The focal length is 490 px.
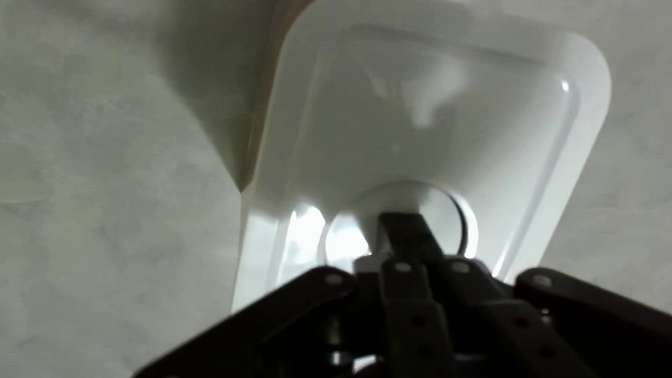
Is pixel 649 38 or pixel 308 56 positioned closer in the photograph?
pixel 308 56

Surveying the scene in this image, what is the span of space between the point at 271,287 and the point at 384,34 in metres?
0.10

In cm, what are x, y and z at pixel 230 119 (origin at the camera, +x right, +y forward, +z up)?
(-6.6, 30.6, 4.4)

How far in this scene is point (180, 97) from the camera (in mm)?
295

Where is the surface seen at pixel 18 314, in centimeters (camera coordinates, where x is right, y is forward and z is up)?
(-22.6, 34.3, -9.0)

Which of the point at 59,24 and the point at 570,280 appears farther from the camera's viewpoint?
the point at 59,24

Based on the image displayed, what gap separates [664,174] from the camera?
1.223ft

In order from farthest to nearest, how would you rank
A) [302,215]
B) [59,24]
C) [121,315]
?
[121,315]
[59,24]
[302,215]

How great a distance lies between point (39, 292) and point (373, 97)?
298 mm

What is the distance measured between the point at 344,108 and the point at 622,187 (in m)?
0.29

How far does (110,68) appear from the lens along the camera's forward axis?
0.28m

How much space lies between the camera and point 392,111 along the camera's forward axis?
0.546 ft

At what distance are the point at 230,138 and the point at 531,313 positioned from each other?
0.24 meters

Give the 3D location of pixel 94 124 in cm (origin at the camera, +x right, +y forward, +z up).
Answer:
(-14.7, 29.4, 3.9)

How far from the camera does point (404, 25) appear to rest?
15.5 cm

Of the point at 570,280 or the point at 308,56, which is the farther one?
the point at 308,56

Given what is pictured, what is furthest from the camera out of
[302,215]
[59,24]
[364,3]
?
[59,24]

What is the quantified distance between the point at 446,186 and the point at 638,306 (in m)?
0.08

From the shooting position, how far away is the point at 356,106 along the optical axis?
0.539 feet

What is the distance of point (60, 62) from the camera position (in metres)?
0.28

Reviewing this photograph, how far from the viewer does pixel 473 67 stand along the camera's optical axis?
0.16 m

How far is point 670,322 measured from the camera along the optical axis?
0.11 m

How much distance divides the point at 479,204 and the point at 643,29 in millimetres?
227
